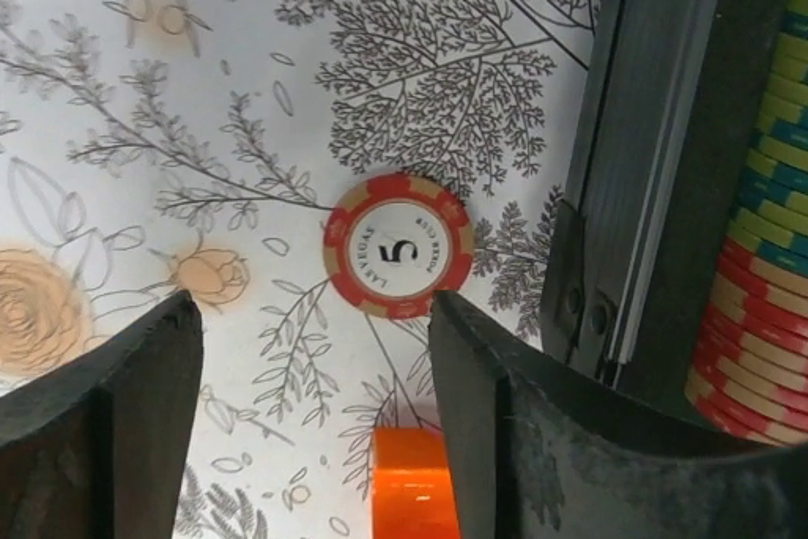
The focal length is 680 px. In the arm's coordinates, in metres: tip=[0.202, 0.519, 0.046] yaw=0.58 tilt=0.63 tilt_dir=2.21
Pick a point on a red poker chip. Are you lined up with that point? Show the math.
Red poker chip: at (397, 246)
Spot straight below the gripper: (321, 258)
Offset right in the picture: about 0.020 m
Offset up in the picture: about 0.003 m
Picture right, in the arm's axes = (cos(yaw), sin(yaw)) = (cos(0.58), sin(0.58)) = (0.836, 0.548)
Picture up, in the arm's axes = (-sin(yaw), cos(yaw)) = (-0.548, 0.836)
Move = offset right * picture right + offset up * picture up = 0.020 * (0.836, 0.548) + 0.003 * (-0.548, 0.836) = (0.015, 0.013) m
Target = tip + move = (0.202, 0.519) + (0.015, 0.013) = (0.217, 0.532) m
Length of the move = sqrt(0.015^2 + 0.013^2) = 0.01985 m
Lined up (within 0.02 m)? 0.01985 < 0.02, so yes
